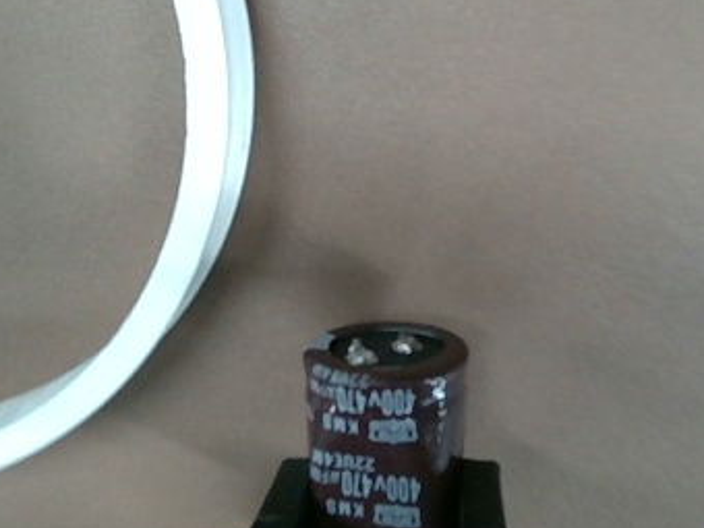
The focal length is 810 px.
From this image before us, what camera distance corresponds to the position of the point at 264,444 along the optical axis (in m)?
0.18

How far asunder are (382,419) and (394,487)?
0.042 feet

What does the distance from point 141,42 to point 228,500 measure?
102 mm

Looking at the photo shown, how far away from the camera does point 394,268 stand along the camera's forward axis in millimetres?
171

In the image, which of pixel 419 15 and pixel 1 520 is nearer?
pixel 419 15

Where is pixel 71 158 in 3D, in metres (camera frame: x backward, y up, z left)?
(-0.172, 0.022, 0.057)

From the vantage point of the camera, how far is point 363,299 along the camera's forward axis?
0.17 metres

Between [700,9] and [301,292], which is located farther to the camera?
[301,292]

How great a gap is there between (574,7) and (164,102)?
85mm

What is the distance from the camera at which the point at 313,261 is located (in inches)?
6.80

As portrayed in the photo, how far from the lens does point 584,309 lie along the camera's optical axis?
0.559 ft

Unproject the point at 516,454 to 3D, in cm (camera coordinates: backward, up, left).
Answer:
(-18.0, -4.3, -3.7)

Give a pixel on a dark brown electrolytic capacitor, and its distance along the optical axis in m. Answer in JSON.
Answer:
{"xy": [386, 454], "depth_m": 0.141}

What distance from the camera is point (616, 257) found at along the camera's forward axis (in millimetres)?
167

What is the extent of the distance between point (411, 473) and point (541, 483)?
0.176 feet

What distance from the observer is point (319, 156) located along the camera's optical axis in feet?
0.55

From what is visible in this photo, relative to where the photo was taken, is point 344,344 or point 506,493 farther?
point 506,493

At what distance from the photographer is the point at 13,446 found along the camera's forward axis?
166 mm
